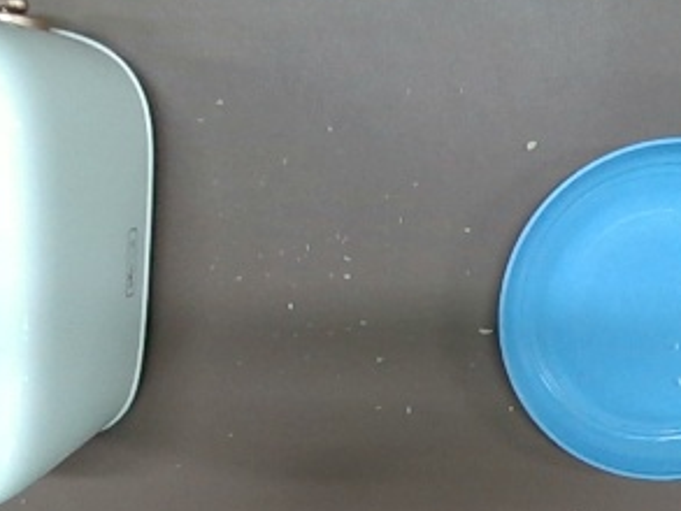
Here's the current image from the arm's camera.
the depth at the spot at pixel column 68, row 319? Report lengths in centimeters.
43.3cm

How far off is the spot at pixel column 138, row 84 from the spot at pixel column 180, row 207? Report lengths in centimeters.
7.1cm

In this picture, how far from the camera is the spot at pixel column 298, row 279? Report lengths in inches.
21.5in

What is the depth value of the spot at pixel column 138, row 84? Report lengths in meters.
0.531m

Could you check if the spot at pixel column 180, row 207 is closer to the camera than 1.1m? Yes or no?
Yes

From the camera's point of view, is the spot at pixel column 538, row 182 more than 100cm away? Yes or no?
No

